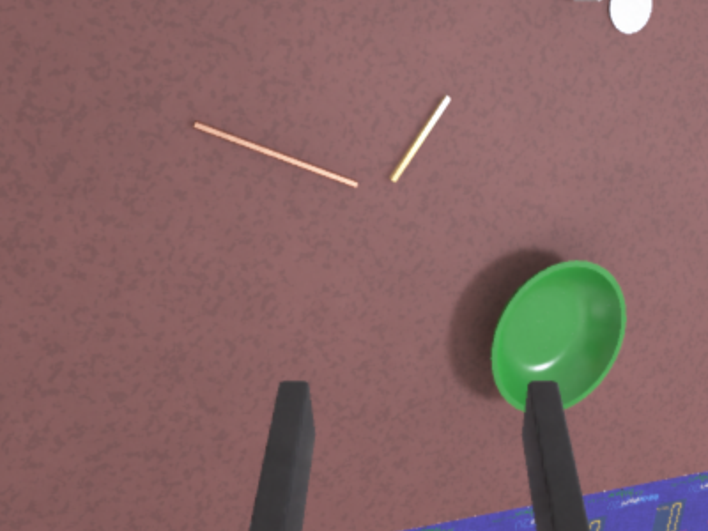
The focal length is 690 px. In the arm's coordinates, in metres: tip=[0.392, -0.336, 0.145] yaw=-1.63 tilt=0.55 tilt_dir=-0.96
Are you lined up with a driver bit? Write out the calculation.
Driver bit: pixel (273, 153)
Where the gripper would land: (245, 198)
Offset right in the image ~ 0.012 m
Offset up in the image ~ 0.018 m
Image right, in the arm's axes = (cos(yaw), sin(yaw)) = (cos(-1.63), sin(-1.63)) = (-0.059, -0.998)
Image up, in the arm's axes = (-sin(yaw), cos(yaw)) = (0.998, -0.059)
Move = offset right * image right + offset up * image up = 0.012 * (-0.059, -0.998) + 0.018 * (0.998, -0.059) = (0.017, -0.013) m
Target = tip + move = (0.392, -0.336) + (0.017, -0.013) = (0.409, -0.349) m
Distance to move = sqrt(0.017**2 + (-0.013)**2) = 0.021 m
Lined up (within 0.02 m)? 0.021 >= 0.02, so no
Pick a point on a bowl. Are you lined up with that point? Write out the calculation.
Bowl: pixel (560, 331)
Where the gripper would land: (245, 198)
Offset right in the image ~ 0.157 m
Offset up in the image ~ -0.091 m
Image right, in the arm's axes = (cos(yaw), sin(yaw)) = (cos(-1.63), sin(-1.63)) = (-0.059, -0.998)
Image up, in the arm's axes = (-sin(yaw), cos(yaw)) = (0.998, -0.059)
Move = offset right * image right + offset up * image up = 0.157 * (-0.059, -0.998) + (-0.091) * (0.998, -0.059) = (-0.100, -0.151) m
Target = tip + move = (0.392, -0.336) + (-0.100, -0.151) = (0.292, -0.487) m
Distance to move = sqrt((-0.100)**2 + (-0.151)**2) = 0.181 m
Lined up (within 0.02 m)? 0.181 >= 0.02, so no
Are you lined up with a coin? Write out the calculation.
Coin: pixel (629, 6)
Where the gripper would land: (245, 198)
Offset right in the image ~ 0.189 m
Offset up in the image ~ 0.073 m
Image right, in the arm's axes = (cos(yaw), sin(yaw)) = (cos(-1.63), sin(-1.63)) = (-0.059, -0.998)
Image up, in the arm's axes = (-sin(yaw), cos(yaw)) = (0.998, -0.059)
Move = offset right * image right + offset up * image up = 0.189 * (-0.059, -0.998) + 0.073 * (0.998, -0.059) = (0.062, -0.193) m
Target = tip + move = (0.392, -0.336) + (0.062, -0.193) = (0.454, -0.529) m
Distance to move = sqrt(0.062**2 + (-0.193)**2) = 0.203 m
Lined up (within 0.02 m)? 0.203 >= 0.02, so no
